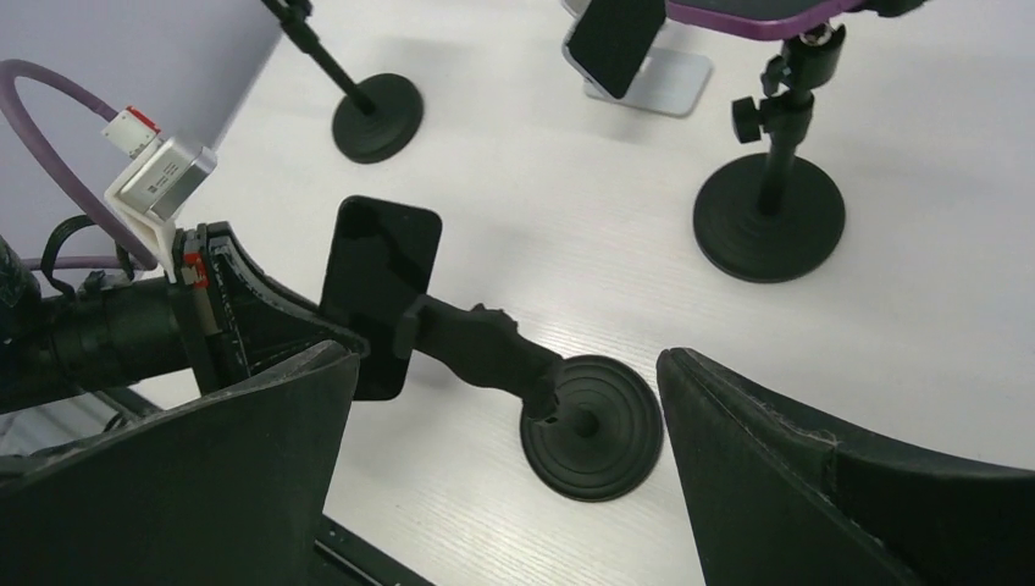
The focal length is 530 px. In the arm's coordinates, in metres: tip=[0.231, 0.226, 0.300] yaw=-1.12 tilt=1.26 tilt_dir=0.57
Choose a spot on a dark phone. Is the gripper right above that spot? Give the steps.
Dark phone: at (386, 232)
Going straight down, the gripper lands at: (629, 441)
Error right in the image ≈ -0.133 m
Error up in the image ≈ 0.125 m
Image right, in the arm's axes = (cos(yaw), sin(yaw)) = (cos(-1.12), sin(-1.12)) = (0.436, -0.900)
Image up, in the arm's axes = (-sin(yaw), cos(yaw)) = (0.900, 0.436)
Move = error right · image right + error up · image up = -0.133 · (0.436, -0.900) + 0.125 · (0.900, 0.436) = (0.055, 0.174) m
New position = tip + move = (0.231, 0.226) + (0.055, 0.174) = (0.286, 0.400) m
Distance to move = √(0.055² + 0.174²) = 0.182 m
Lined up (within 0.02 m)? 0.182 ≥ 0.02, so no
